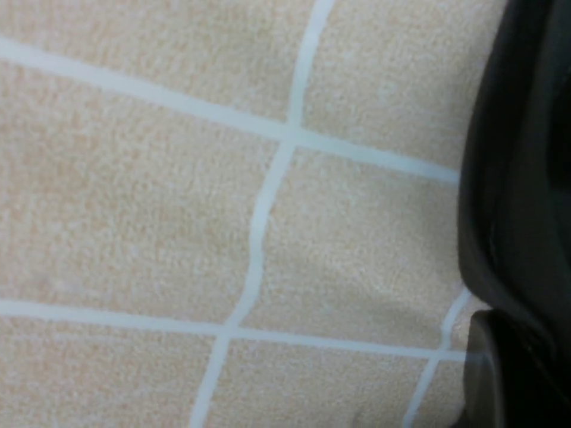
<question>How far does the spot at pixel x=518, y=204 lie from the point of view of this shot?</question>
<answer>About 4.0 in.</answer>
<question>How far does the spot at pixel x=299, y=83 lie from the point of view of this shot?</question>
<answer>About 3.4 in.</answer>
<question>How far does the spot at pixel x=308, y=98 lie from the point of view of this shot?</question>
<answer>About 3.5 in.</answer>
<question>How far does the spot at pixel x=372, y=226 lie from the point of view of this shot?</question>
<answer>About 4.0 in.</answer>
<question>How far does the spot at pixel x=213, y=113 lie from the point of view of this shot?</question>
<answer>About 3.3 in.</answer>
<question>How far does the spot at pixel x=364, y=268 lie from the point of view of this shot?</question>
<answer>About 4.2 in.</answer>
